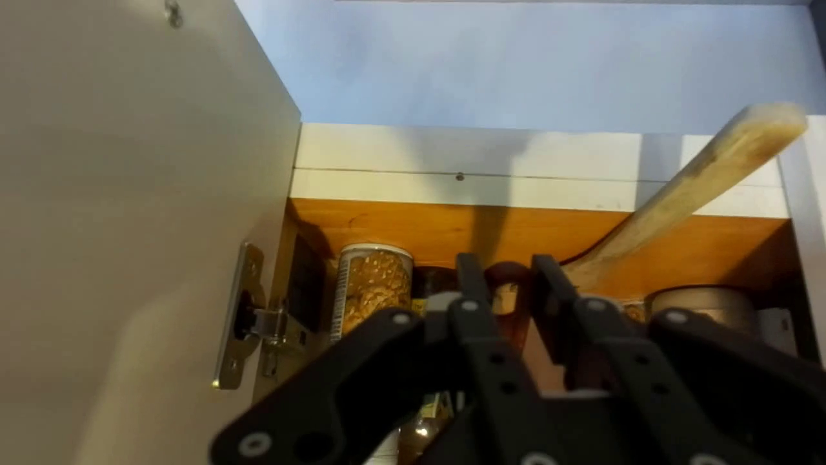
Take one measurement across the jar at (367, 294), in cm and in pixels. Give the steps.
Actual size ≈ 5.2 cm
Endpoints: (335, 291), (410, 299)
Size in the image = √((410 - 335)² + (299 - 291)²) = 75 px
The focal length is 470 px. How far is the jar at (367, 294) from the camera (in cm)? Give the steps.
Distance = focal length · actual size / size in the image = 470 · 5.2 / 75 = 32.6 cm
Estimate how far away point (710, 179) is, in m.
0.200
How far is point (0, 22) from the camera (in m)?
0.099
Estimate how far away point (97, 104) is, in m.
0.124
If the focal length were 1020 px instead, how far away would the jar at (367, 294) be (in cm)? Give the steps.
Distance = focal length · actual size / size in the image = 1020 · 5.2 / 75 = 70.7 cm
